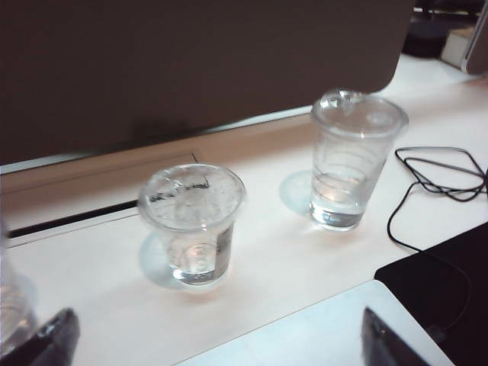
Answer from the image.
### Is the taller cup at (358,125) sitting left or right of the fingertips?
Right.

### What's the lateral misalignment of the similar short cup at (191,202) relative to the jaws in centimetres? Roughly is fine.
Roughly 4 cm to the left for the similar short cup at (191,202).

### Tell me how much farther the gripper must advance to line up with the similar short cup at (191,202). (Unit: centimetres) Roughly is fine.
19 cm or so.

### depth of the taller cup at (358,125)
(Unit: centimetres) Roughly is fine.
33 cm, roughly.

